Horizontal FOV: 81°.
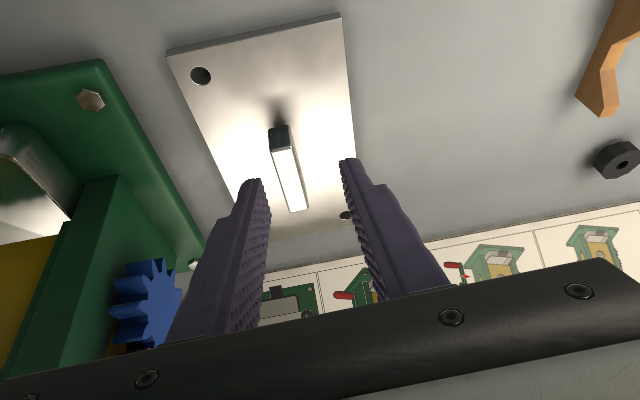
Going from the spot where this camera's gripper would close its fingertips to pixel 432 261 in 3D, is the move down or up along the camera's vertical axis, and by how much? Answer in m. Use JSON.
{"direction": "down", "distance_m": 0.023}

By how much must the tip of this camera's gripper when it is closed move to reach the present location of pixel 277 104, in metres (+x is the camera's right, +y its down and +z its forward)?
(-0.016, -0.048, 0.007)

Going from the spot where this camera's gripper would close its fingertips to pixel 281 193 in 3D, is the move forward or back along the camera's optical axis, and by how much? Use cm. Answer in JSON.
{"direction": "forward", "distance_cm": 6.0}

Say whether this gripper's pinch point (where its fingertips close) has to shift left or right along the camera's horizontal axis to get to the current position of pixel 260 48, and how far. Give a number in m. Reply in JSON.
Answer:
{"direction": "left", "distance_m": 0.021}

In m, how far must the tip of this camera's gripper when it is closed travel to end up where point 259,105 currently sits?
0.054

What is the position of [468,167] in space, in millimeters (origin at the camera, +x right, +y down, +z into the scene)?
(114, -25, 289)

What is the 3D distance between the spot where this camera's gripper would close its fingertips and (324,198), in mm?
71

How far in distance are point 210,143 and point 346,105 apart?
0.085 metres

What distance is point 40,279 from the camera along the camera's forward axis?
183 mm

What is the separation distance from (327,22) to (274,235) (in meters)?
0.168

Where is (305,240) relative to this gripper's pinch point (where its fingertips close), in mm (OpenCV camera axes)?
(-4, 41, 116)

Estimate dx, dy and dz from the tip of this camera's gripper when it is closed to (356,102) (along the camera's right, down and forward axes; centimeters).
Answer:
(3.1, -5.4, 2.4)

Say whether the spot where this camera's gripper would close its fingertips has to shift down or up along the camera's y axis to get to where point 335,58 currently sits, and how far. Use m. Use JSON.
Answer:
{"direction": "up", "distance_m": 0.069}

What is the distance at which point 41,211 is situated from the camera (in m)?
0.239

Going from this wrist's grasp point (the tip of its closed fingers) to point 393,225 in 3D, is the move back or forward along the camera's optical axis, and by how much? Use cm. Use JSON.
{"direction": "back", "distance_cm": 8.2}

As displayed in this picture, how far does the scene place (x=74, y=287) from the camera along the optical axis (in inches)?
6.89

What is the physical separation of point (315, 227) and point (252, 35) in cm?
15.7

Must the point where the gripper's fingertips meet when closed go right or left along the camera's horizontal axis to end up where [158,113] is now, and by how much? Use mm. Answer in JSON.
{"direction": "left", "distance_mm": 84}

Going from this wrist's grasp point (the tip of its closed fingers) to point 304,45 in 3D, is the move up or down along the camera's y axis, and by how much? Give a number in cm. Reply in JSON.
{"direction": "up", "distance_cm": 7.3}

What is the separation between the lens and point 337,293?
1.107 ft
